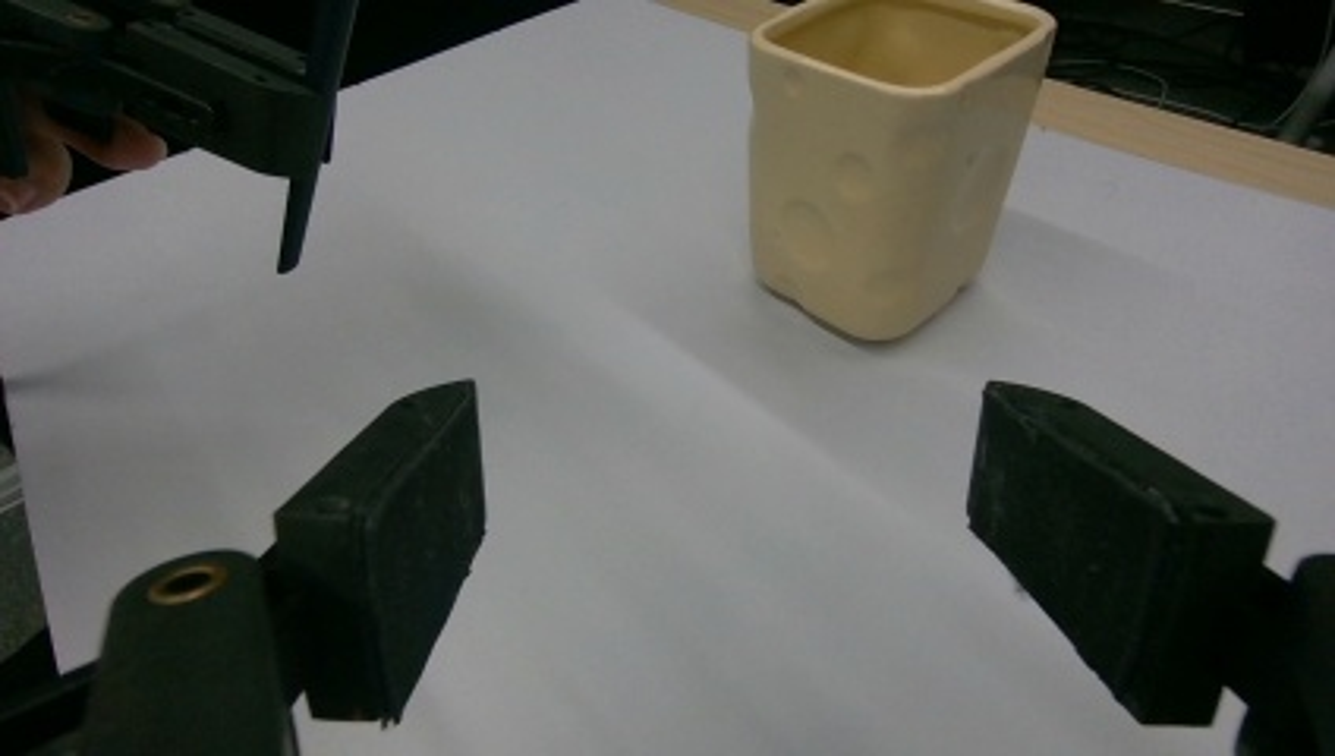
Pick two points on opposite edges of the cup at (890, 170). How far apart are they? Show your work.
Physical size: about 9.4 cm
Opposite edges: (750, 170), (1012, 170)
Size in the image = 1012 - 750 = 262 px
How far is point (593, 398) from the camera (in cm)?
27.6
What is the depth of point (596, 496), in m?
0.245
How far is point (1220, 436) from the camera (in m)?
0.235
